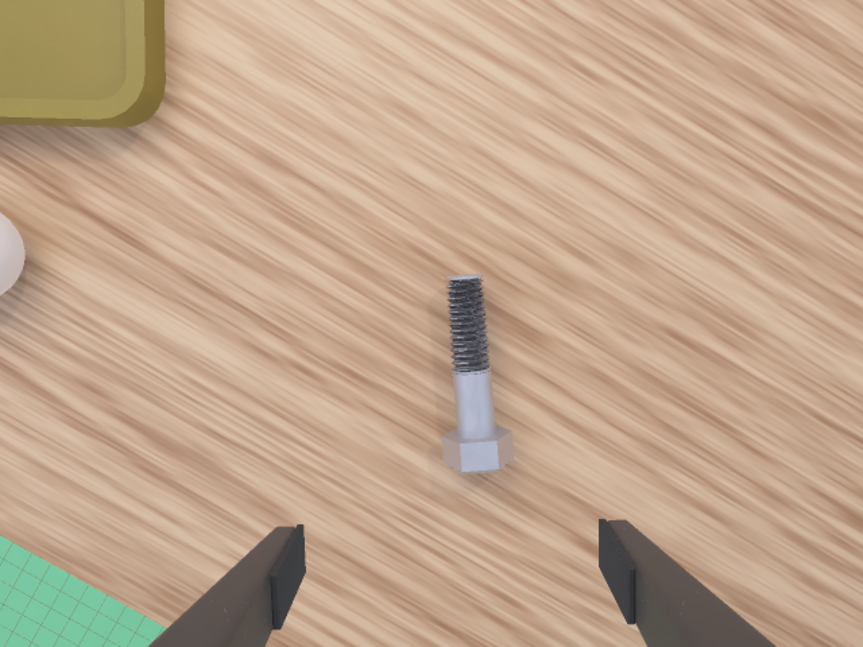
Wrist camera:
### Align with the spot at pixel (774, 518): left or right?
Right

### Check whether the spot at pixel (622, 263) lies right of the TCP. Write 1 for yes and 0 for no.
1

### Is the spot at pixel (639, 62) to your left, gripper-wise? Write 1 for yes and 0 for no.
0

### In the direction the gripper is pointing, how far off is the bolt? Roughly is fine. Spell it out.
Five inches

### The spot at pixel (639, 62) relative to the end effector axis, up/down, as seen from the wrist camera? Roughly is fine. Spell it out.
Six inches up

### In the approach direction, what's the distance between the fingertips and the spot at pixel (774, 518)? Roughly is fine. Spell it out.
Six inches

